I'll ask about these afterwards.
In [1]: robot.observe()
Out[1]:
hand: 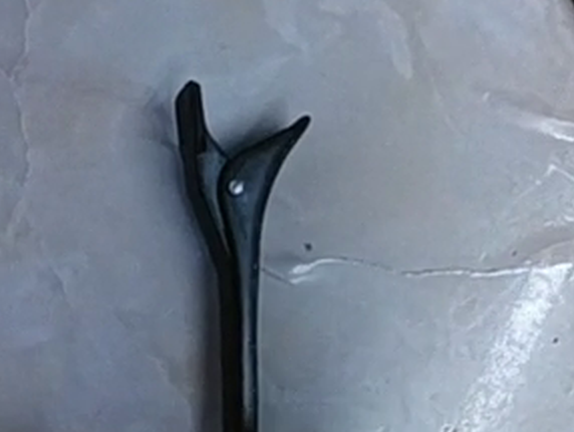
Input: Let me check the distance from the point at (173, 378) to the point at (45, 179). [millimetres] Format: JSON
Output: {"answer_mm": 47}
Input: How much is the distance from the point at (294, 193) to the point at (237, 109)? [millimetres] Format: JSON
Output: {"answer_mm": 21}
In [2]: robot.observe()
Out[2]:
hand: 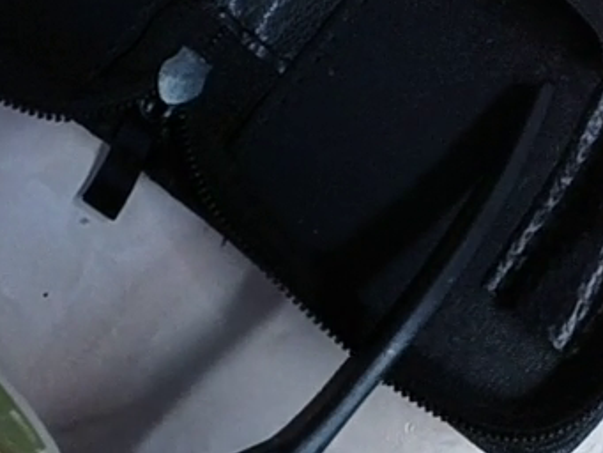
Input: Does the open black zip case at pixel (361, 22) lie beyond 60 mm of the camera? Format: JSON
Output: {"answer": true}
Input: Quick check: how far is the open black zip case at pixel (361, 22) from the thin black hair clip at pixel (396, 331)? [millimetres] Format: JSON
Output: {"answer_mm": 59}
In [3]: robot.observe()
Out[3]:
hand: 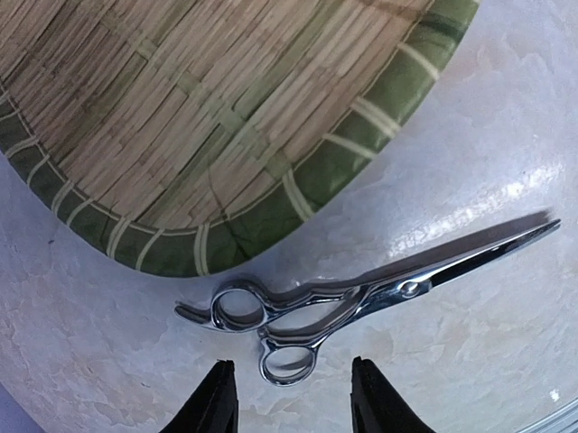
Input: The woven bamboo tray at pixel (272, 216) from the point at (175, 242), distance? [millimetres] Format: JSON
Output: {"answer_mm": 30}
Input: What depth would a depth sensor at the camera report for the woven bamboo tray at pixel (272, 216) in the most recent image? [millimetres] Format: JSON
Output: {"answer_mm": 80}
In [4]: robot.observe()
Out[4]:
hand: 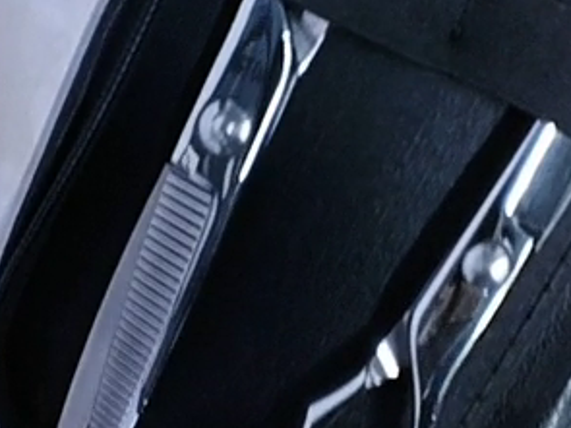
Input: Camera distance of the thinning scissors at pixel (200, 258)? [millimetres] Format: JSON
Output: {"answer_mm": 108}
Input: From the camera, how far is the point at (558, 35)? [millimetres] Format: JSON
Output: {"answer_mm": 94}
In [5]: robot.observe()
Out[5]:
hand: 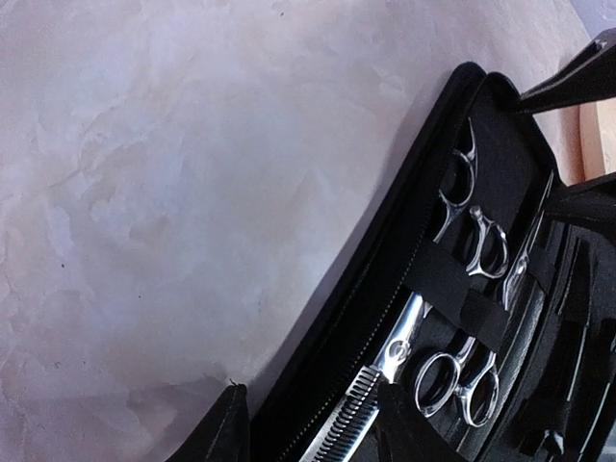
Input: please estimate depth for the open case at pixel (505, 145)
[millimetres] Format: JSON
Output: {"answer_mm": 155}
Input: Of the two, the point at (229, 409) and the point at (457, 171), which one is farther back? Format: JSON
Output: {"answer": "point at (457, 171)"}
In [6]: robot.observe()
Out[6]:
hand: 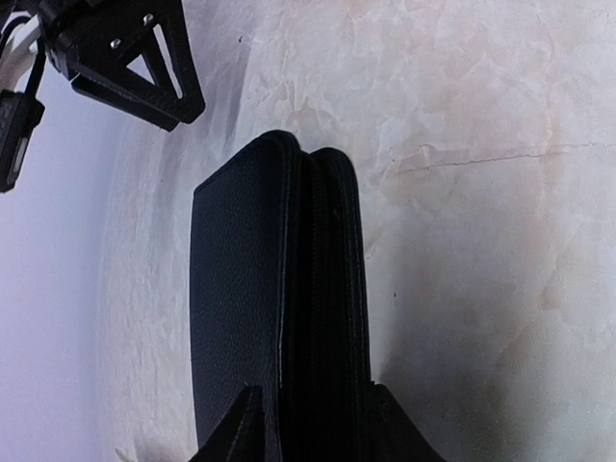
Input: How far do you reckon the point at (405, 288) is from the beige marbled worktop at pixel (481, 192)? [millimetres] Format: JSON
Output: {"answer_mm": 41}
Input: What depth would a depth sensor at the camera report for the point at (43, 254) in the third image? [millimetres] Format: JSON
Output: {"answer_mm": 139}
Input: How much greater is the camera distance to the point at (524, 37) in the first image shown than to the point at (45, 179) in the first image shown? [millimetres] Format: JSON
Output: {"answer_mm": 28}
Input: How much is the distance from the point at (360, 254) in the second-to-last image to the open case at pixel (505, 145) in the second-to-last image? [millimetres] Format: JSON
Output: {"answer_mm": 108}
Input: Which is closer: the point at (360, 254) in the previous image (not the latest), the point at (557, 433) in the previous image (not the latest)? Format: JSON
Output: {"answer": "point at (360, 254) in the previous image (not the latest)"}
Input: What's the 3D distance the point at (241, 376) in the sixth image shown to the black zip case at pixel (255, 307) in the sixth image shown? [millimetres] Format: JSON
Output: {"answer_mm": 31}
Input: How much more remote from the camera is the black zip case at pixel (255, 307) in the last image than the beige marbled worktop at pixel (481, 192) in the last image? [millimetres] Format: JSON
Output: {"answer_mm": 24}
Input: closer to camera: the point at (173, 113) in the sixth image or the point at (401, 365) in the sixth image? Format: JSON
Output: {"answer": "point at (401, 365) in the sixth image"}
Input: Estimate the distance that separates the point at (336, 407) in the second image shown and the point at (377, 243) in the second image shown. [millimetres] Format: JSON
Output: {"answer_mm": 32}
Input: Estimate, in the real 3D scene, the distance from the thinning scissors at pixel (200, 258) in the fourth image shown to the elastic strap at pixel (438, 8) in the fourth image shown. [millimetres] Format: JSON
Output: {"answer_mm": 53}
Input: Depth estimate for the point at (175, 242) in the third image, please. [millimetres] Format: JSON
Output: {"answer_mm": 87}
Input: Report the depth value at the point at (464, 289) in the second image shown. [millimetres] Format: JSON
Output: {"answer_mm": 114}
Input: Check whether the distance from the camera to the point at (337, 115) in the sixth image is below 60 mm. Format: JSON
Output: {"answer": false}
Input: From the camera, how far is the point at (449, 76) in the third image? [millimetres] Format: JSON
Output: {"answer_mm": 94}
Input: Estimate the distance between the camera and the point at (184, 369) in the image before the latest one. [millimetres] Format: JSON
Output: {"answer_mm": 91}
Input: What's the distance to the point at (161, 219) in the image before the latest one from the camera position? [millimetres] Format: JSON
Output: {"answer_mm": 91}
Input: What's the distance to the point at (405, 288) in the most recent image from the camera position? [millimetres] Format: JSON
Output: {"answer_mm": 114}
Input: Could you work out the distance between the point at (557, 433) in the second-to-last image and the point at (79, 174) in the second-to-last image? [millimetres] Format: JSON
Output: {"answer_mm": 266}
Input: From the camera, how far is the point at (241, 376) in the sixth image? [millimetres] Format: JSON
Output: {"answer_mm": 126}
